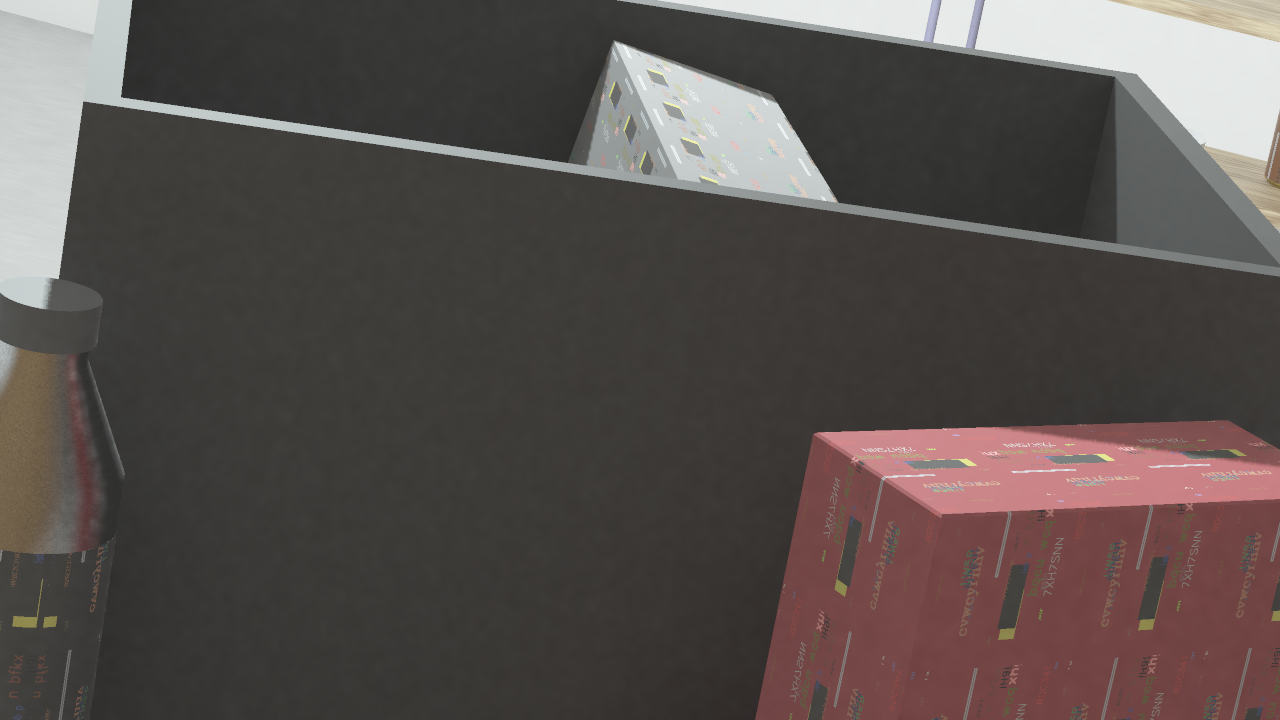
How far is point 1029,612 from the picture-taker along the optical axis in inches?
41.40

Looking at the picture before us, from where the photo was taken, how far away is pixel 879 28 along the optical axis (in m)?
4.570

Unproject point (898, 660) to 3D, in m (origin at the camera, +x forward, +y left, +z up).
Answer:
(1.039, -0.071, -0.082)

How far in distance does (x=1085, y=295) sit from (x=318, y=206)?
235 mm

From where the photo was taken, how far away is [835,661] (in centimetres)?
106.4

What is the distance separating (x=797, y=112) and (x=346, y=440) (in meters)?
0.305

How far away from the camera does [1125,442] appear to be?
1.113 metres

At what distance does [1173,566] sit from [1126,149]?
0.325 meters

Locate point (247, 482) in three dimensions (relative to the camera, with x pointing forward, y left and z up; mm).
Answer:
(1151, 119, -37)

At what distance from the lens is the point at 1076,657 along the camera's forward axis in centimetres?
106.7

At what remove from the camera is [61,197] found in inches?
165.20

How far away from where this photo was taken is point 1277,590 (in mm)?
1100

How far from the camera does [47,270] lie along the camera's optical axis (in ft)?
12.919

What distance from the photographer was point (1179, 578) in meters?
1.077

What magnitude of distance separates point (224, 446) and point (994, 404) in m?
0.235

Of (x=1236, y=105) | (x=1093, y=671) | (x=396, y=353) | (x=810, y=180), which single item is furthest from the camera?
(x=1236, y=105)

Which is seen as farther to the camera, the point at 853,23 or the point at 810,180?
the point at 853,23

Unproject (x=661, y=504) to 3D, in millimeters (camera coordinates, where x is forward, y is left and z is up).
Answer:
(1167, -7, -44)

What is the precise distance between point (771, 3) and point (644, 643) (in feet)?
11.381

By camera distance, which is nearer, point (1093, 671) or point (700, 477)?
point (1093, 671)

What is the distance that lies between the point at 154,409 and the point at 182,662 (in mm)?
83

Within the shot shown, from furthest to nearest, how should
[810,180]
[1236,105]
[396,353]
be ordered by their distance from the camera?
[1236,105]
[810,180]
[396,353]

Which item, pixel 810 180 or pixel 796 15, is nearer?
pixel 810 180
